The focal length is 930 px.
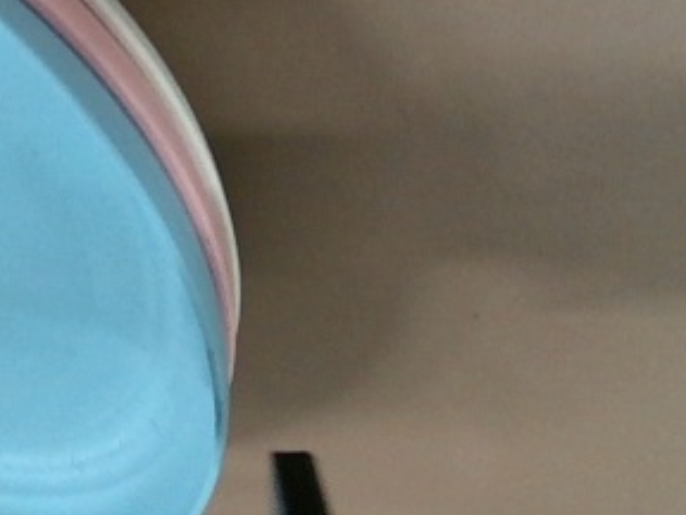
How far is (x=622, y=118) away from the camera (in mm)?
190

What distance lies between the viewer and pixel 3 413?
241 mm

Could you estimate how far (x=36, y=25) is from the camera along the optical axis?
5.33 inches

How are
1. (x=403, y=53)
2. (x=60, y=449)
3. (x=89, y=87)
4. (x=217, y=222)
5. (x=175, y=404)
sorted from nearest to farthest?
(x=89, y=87)
(x=217, y=222)
(x=403, y=53)
(x=175, y=404)
(x=60, y=449)

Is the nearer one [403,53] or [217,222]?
[217,222]

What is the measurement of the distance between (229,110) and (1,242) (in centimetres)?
6.1

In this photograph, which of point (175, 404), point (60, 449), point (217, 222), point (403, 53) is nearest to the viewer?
point (217, 222)

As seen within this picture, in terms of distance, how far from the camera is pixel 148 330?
20.4 cm

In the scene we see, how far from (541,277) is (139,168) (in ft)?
0.35

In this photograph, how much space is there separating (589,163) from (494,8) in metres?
0.04

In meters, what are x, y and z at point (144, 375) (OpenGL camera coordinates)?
(-0.046, -0.027, -0.212)

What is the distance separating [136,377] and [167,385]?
0.034 feet

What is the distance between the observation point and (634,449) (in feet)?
0.82

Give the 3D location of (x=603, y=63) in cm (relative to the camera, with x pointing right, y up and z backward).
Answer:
(4.9, 3.7, -18.3)

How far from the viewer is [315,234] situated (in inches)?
8.69

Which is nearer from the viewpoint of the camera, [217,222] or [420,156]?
[217,222]

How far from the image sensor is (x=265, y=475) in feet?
0.91

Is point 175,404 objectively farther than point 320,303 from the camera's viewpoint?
No

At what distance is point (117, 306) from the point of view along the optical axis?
20.6 cm

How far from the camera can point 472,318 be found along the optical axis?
0.23m

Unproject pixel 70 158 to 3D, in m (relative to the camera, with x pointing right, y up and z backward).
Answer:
(-0.055, 0.020, -0.181)

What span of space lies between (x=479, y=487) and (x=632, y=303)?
0.08 m
